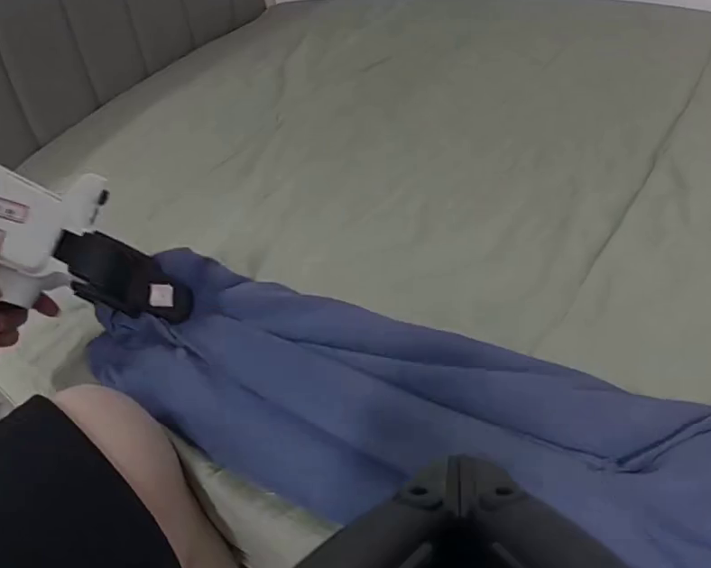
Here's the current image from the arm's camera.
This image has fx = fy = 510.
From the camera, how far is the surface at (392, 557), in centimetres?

7.5

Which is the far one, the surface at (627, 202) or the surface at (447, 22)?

surface at (447, 22)

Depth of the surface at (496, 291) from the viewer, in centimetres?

39.5

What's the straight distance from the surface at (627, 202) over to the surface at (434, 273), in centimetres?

20.5

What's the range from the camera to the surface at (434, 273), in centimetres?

42.4

